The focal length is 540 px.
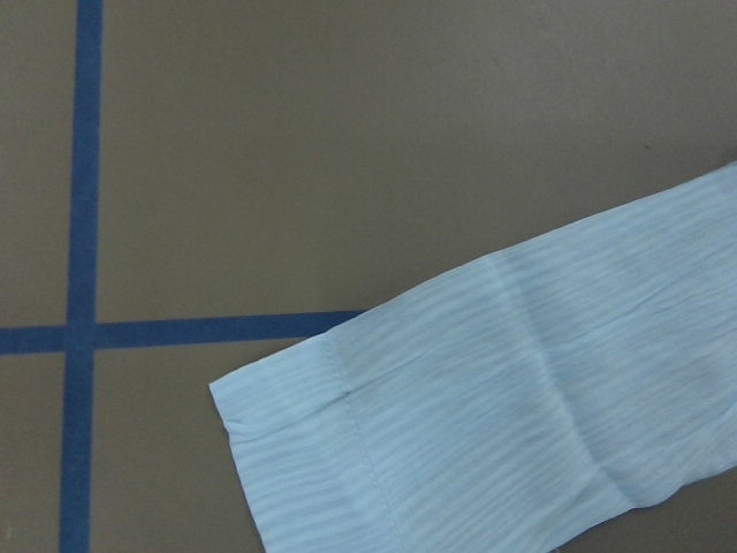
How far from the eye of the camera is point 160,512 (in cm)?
19.5

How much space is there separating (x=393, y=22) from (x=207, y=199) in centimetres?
12.0

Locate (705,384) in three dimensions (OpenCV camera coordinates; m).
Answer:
(0.155, 0.048, 0.247)

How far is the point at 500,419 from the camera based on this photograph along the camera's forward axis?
8.80 inches

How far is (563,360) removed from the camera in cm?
23.4

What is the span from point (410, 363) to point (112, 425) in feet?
0.380

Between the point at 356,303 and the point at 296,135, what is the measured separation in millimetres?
77

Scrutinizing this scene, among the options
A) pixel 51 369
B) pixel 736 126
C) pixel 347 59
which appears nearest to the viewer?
pixel 51 369

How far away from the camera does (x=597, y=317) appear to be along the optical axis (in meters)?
0.241

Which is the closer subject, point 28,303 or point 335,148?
point 28,303

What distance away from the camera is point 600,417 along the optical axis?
233mm

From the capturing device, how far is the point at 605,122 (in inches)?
10.31

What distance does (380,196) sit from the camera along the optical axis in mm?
233

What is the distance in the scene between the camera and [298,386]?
0.209 m

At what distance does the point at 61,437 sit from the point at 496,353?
17.1 centimetres

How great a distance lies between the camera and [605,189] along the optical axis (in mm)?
256

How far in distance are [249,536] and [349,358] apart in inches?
2.97

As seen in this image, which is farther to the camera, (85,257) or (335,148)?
(335,148)

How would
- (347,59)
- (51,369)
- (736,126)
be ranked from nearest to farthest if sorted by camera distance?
(51,369) → (347,59) → (736,126)

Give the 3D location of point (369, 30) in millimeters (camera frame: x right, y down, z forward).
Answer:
(0, -114, 245)

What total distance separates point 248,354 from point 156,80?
120 mm

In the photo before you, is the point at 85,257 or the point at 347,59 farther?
the point at 347,59

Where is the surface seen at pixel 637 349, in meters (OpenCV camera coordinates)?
(0.121, 0.032, 0.242)
